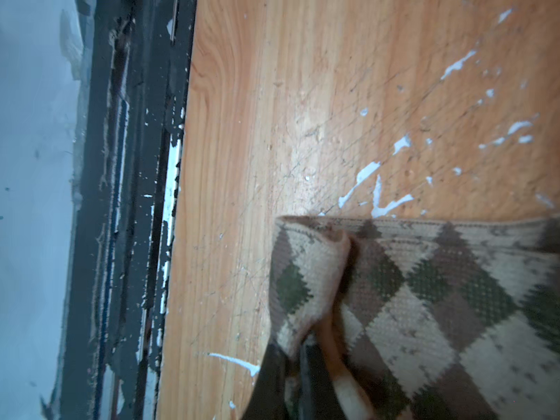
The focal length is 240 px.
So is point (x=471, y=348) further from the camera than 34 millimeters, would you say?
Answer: yes
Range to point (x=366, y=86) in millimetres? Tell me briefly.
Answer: Point (x=366, y=86) lies at roughly 97 millimeters from the camera.
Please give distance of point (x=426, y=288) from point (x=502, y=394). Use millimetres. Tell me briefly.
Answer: The direct distance between point (x=426, y=288) and point (x=502, y=394) works out to 32 millimeters.
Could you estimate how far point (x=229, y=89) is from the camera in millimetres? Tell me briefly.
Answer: The distance between the lens and point (x=229, y=89) is 133 millimeters.
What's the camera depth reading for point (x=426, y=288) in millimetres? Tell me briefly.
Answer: Along the camera's viewing axis, point (x=426, y=288) is 80 millimeters out.
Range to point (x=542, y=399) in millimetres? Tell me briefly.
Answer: Relative to the camera, point (x=542, y=399) sits at a depth of 63 millimeters.
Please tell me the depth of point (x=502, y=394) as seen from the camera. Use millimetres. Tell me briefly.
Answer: Relative to the camera, point (x=502, y=394) sits at a depth of 68 millimeters.
